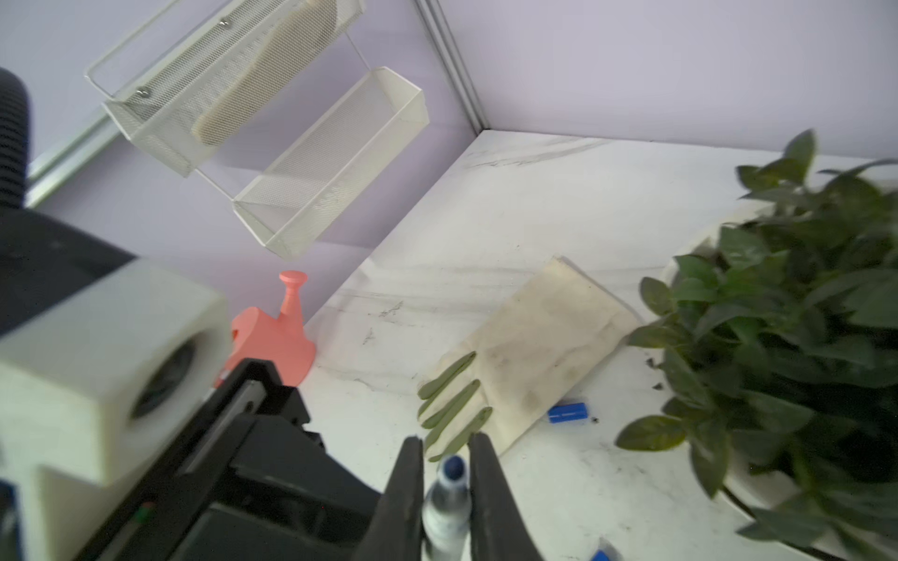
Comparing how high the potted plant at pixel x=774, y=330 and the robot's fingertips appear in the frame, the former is higher.
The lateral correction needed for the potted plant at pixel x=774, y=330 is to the right.
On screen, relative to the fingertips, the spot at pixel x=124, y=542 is lower.
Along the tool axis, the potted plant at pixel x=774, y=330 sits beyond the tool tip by 3.6 cm.
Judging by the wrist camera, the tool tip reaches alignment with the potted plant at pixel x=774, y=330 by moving up.
